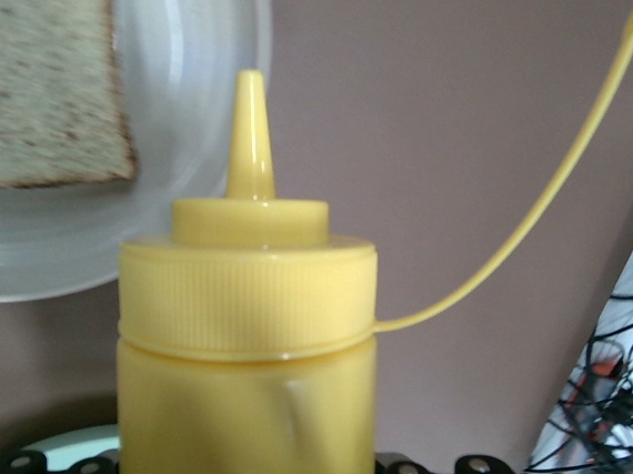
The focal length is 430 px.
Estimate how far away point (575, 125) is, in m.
0.301
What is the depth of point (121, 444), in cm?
8.8
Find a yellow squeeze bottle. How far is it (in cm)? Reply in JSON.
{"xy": [248, 343], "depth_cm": 7.1}
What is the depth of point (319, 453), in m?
0.079
